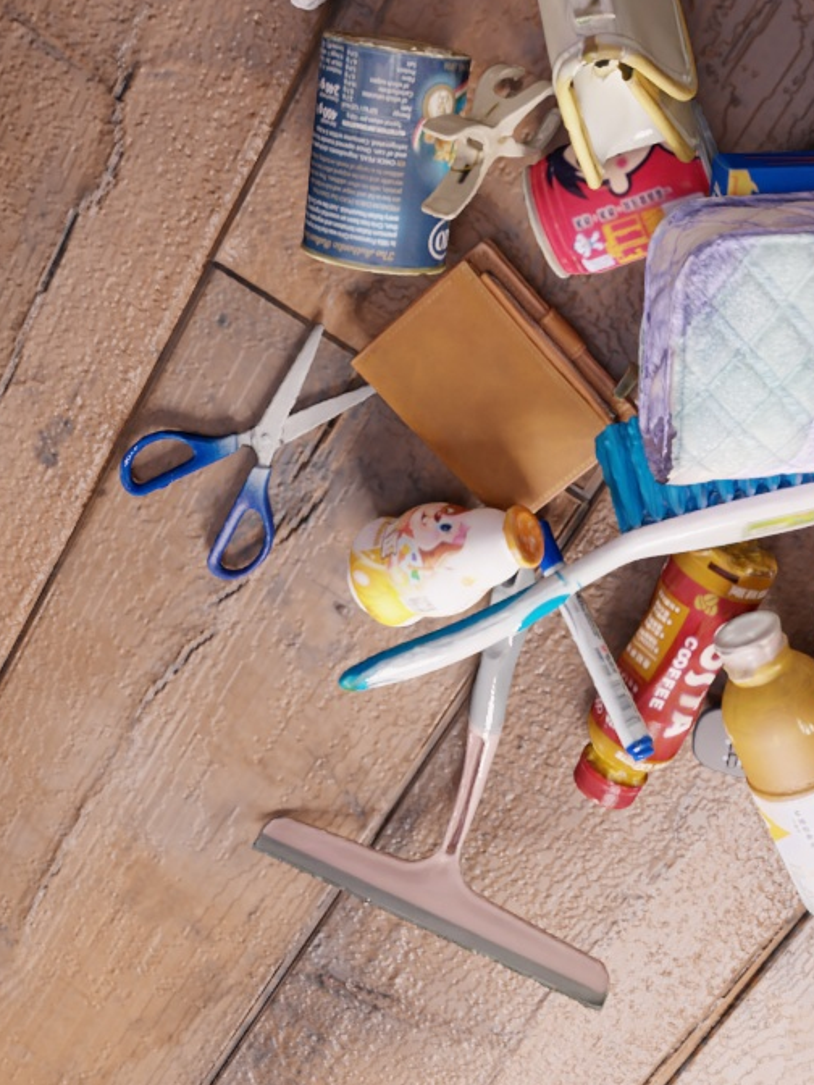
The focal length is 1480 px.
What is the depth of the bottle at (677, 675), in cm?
83.8
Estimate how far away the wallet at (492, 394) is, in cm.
80.6
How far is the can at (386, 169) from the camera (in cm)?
75.2
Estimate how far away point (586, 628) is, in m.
0.814
